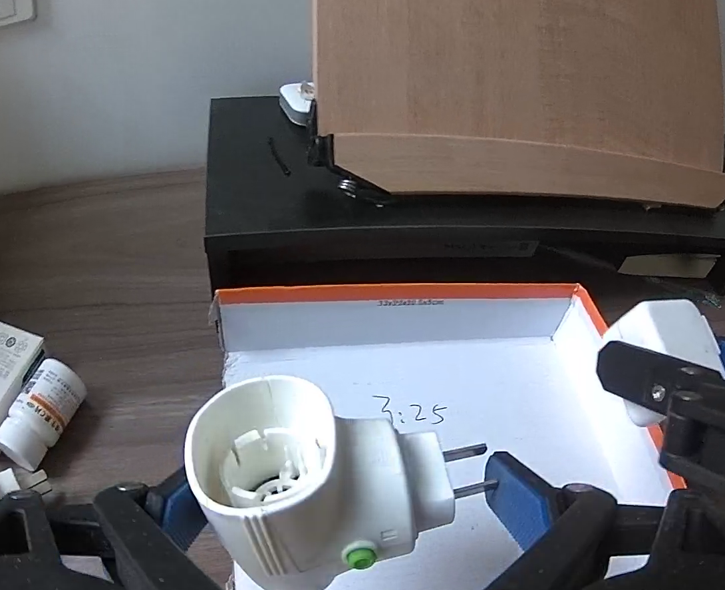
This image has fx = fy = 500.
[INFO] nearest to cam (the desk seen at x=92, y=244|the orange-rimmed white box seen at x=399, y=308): the orange-rimmed white box
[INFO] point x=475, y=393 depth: 29.4 cm
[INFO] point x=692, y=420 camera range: 9.4 cm
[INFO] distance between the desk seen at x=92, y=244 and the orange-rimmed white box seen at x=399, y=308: 24.9 cm
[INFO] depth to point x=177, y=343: 29.6 cm
